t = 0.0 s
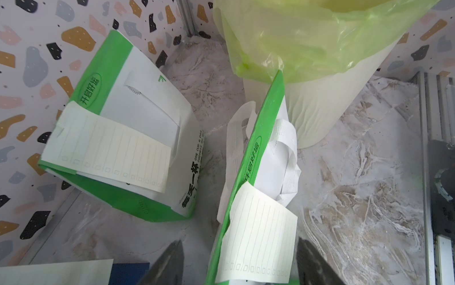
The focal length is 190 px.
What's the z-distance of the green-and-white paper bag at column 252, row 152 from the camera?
16.8 centimetres.
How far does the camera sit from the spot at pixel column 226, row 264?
The spot at pixel column 226, row 264 sits about 13.9 centimetres away.
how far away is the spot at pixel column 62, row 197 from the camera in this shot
It's 47.4 centimetres away.
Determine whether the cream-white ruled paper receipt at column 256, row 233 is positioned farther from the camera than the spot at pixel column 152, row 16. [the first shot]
No.
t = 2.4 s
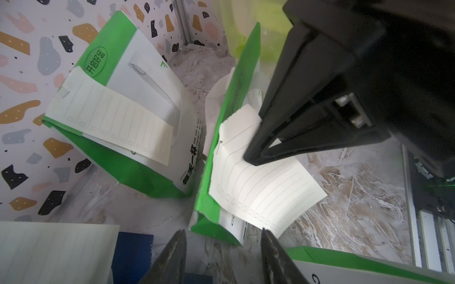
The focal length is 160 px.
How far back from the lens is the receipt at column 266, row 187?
Somewhere near 13.2 centimetres.
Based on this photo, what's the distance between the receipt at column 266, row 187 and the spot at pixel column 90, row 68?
It comes to 23.9 centimetres.
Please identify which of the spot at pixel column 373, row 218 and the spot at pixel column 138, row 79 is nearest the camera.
The spot at pixel column 138, row 79 sits closer.
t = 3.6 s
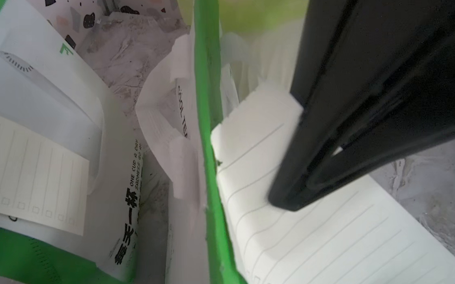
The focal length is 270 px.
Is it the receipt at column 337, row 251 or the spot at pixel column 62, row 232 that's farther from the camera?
The spot at pixel column 62, row 232 is deeper.
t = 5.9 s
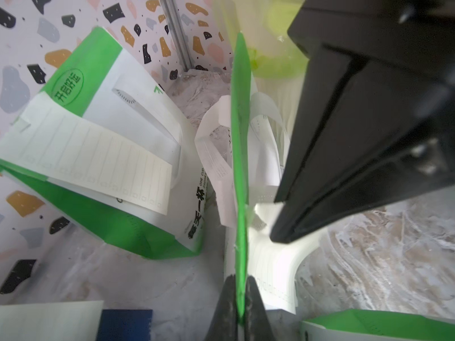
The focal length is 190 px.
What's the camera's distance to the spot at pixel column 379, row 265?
Around 28.3 centimetres.
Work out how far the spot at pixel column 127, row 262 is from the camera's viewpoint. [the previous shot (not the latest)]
It's about 28.7 centimetres away.
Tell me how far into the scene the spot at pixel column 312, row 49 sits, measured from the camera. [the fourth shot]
Somewhere near 7.6 centimetres.
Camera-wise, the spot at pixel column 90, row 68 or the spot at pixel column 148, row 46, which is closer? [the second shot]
The nearer one is the spot at pixel column 90, row 68.
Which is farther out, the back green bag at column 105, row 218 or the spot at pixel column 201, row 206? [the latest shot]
The spot at pixel column 201, row 206, it's more distant.
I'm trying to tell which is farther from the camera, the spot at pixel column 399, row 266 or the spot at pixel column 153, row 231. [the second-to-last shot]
Farther: the spot at pixel column 153, row 231
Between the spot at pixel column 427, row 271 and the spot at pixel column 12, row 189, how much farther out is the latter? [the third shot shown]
Close to 4.5 centimetres.
